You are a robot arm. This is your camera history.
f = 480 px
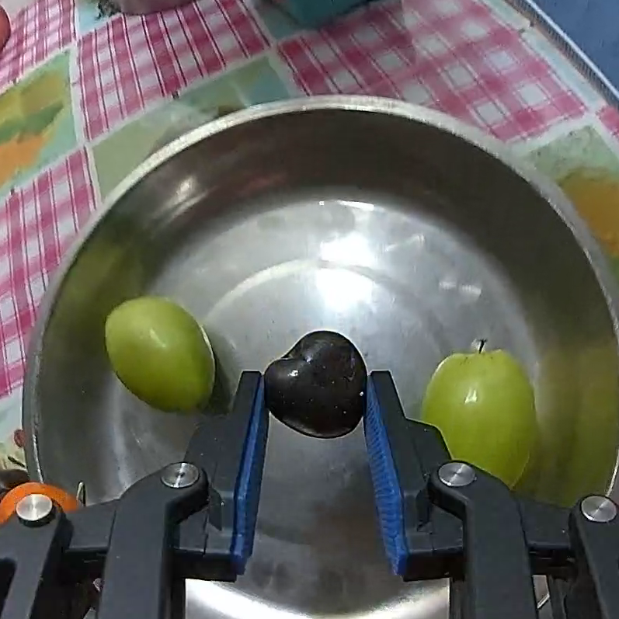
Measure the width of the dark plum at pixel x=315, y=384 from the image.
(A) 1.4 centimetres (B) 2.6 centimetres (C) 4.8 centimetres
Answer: (B)
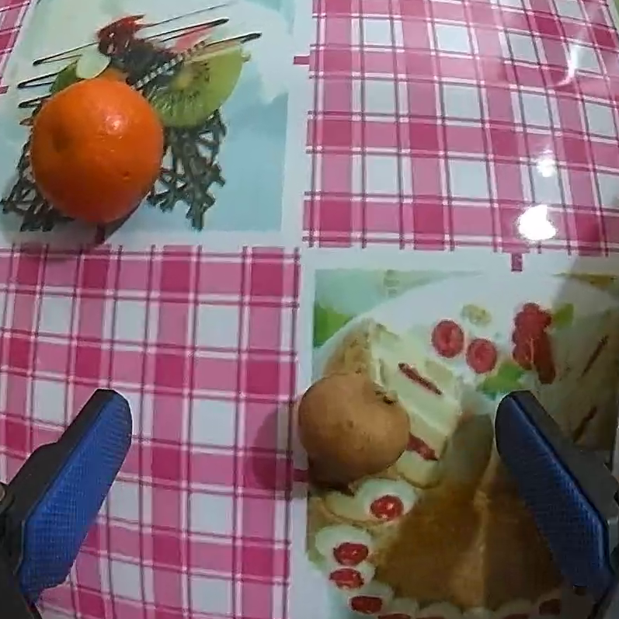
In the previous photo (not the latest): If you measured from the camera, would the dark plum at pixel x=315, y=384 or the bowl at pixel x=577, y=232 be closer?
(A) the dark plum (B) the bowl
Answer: (A)
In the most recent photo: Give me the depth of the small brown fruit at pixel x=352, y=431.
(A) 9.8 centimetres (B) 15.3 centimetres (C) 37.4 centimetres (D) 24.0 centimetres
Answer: (A)
